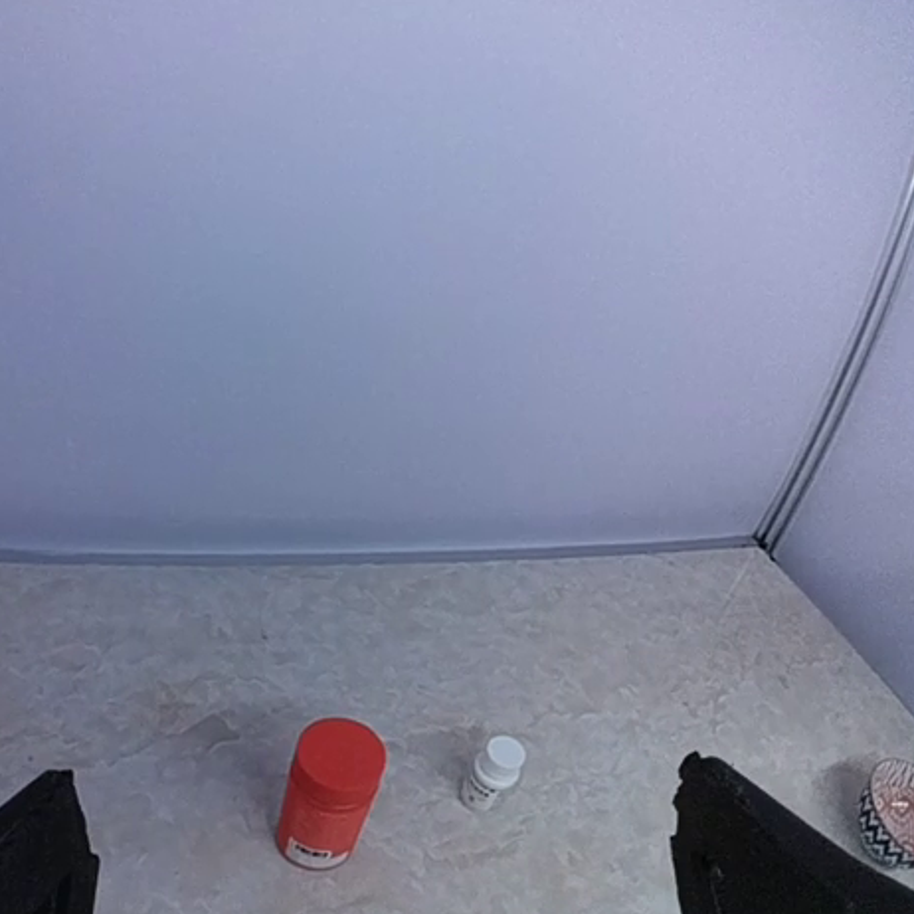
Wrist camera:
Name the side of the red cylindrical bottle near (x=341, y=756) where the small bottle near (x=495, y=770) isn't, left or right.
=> left
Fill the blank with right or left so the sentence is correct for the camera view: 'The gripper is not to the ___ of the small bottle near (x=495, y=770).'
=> right
